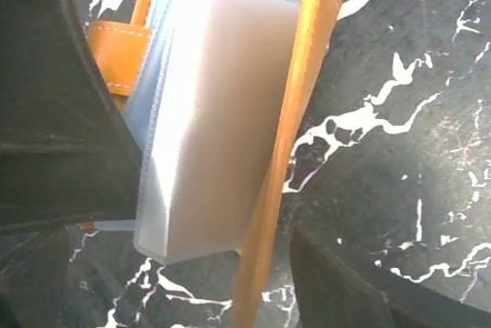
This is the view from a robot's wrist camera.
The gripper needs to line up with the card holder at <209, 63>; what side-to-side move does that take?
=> About 0.9 centimeters right.
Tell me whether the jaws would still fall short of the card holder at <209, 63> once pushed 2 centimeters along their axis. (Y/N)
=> Y
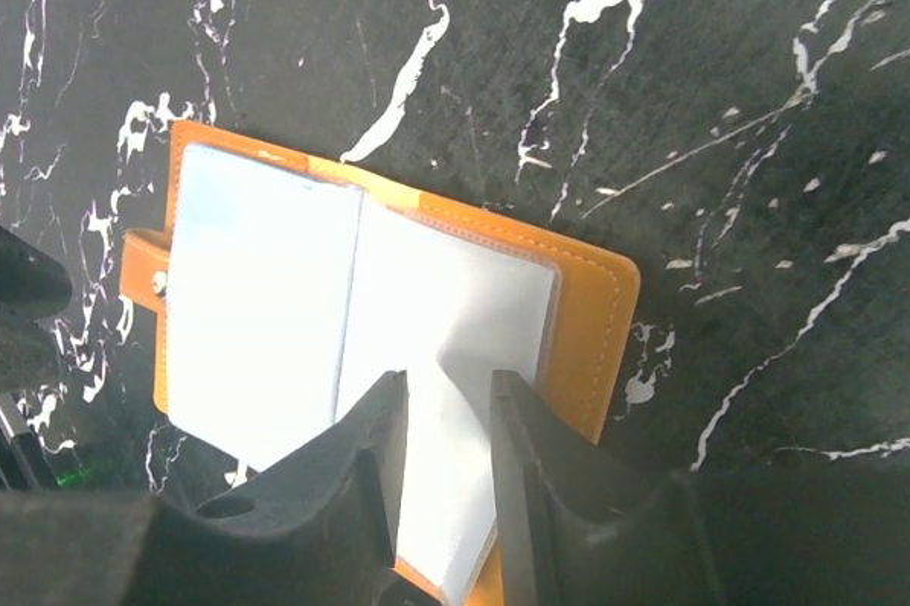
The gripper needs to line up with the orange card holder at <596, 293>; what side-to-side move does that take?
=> About 3.1 centimeters right.
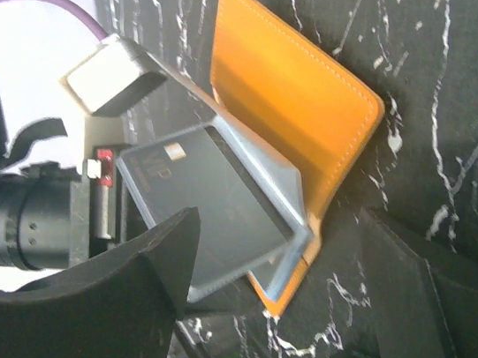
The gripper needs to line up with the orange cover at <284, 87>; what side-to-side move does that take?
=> About 0.3 centimeters right.
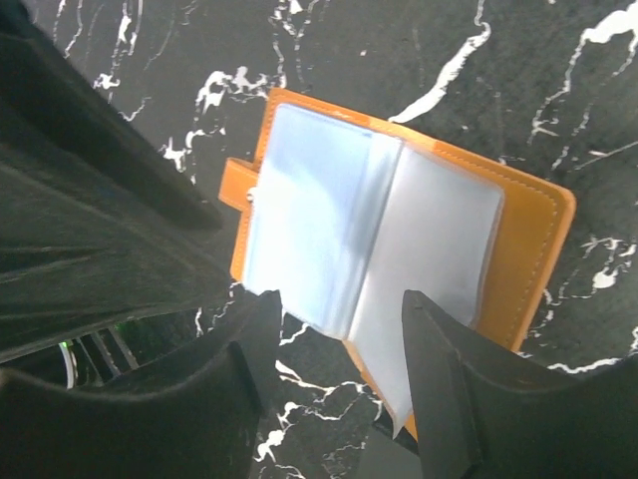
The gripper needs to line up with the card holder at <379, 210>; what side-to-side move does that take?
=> About 1.6 centimeters right.
